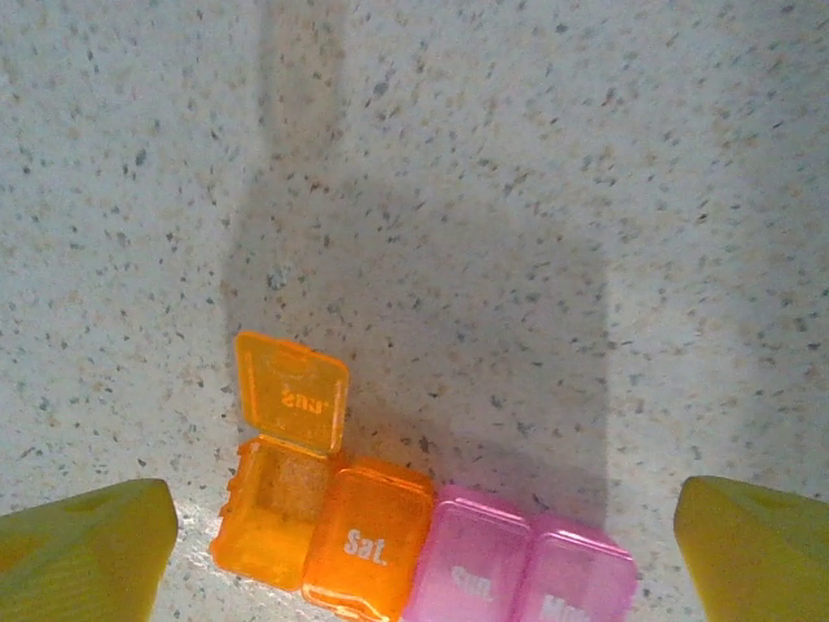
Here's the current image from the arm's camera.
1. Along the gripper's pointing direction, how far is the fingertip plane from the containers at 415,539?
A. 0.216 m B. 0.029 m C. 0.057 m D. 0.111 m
B.
